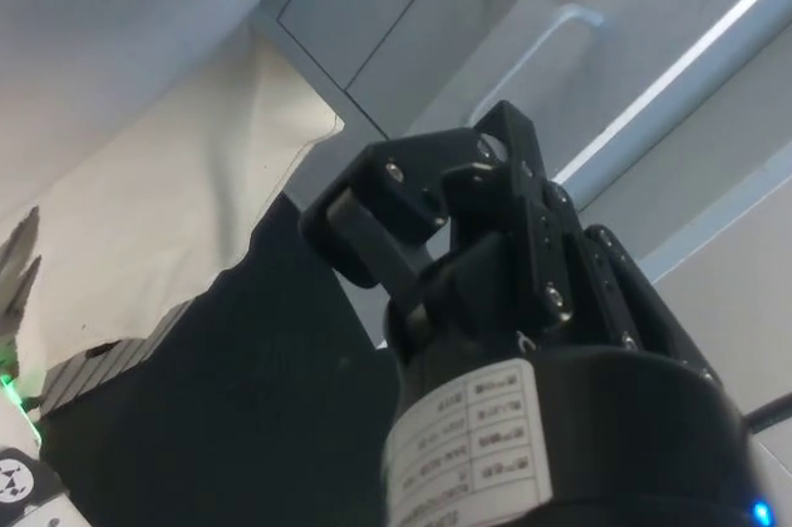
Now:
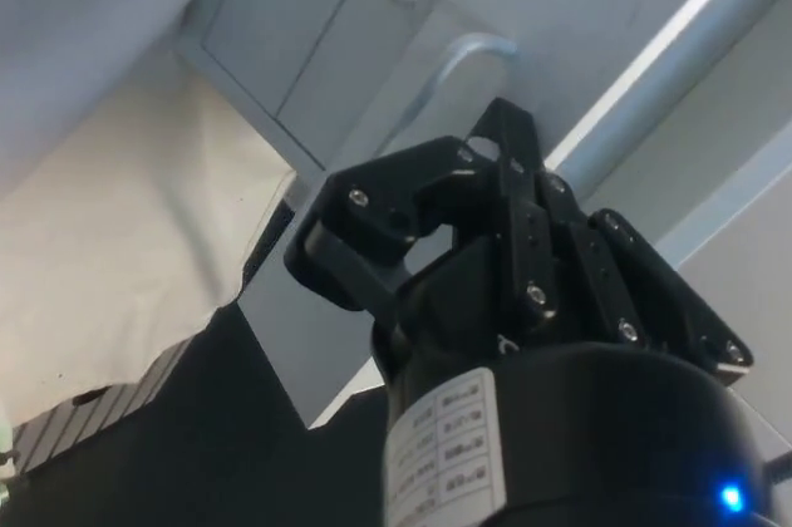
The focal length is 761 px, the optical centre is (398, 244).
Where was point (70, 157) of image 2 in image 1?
[146, 118]
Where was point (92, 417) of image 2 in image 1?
[96, 371]
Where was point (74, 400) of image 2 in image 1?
[87, 353]
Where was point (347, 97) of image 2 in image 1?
[417, 77]
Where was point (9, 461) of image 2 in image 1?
[38, 405]
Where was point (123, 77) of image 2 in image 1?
[215, 47]
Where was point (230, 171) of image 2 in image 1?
[264, 139]
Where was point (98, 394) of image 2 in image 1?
[108, 348]
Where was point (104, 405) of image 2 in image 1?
[109, 360]
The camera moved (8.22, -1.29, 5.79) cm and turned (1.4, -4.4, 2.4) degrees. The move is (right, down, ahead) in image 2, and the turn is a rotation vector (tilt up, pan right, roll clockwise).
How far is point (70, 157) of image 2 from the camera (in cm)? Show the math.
In image 1: (146, 118)
Lens distortion: small
Corrected for the turn = (146, 118) rotated by (-1.4, 4.4, -2.4) degrees = (206, 149)
Parallax in x = 206 - 70 = 136 px
Pixels from centre = 206 - 398 = -192 px
Depth = (focal length * move right - pixels from centre * move ahead) / parallax = (761 * 8.22 - (-192) * 5.79) / 136 = (6255.42 - (-1111.68)) / 136 = 7367.1 / 136 = 54.2 cm
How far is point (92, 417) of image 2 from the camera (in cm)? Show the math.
In image 1: (96, 371)
Lens distortion: small
Corrected for the turn = (96, 371) rotated by (-1.4, 4.4, -2.4) degrees = (166, 398)
Parallax in x = 166 - 92 = 74 px
Pixels from centre = 166 - 398 = -232 px
Depth = (focal length * move right - pixels from centre * move ahead) / parallax = (761 * 8.22 - (-232) * 5.79) / 74 = (6255.42 - (-1343.28)) / 74 = 7598.7 / 74 = 102.7 cm
